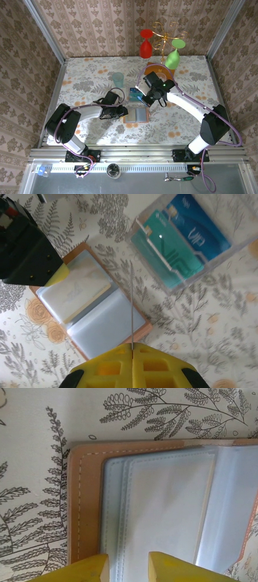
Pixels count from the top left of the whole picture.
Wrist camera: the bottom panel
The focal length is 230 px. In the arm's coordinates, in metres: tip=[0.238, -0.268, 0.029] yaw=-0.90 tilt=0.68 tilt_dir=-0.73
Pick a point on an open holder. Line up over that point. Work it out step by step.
Open holder: pixel (88, 497)
Going straight down, the gripper lands at: (123, 559)
Gap right in the picture ≈ -0.013 m
Gap up in the picture ≈ 0.031 m
Picture right, in the arm's axes = (cos(yaw), sin(yaw)) = (cos(-0.90), sin(-0.90)) = (0.622, -0.783)
Picture up, in the arm's axes = (-sin(yaw), cos(yaw)) = (0.783, 0.622)
Move = gap right × picture right + gap up × picture up = -0.013 × (0.622, -0.783) + 0.031 × (0.783, 0.622) = (0.016, 0.029) m
Target = tip + move = (0.238, -0.268) + (0.016, 0.029) = (0.254, -0.239) m
Distance to move = √(0.016² + 0.029²) = 0.033 m
Already lined up (within 0.02 m)? 0.033 ≥ 0.02, so no
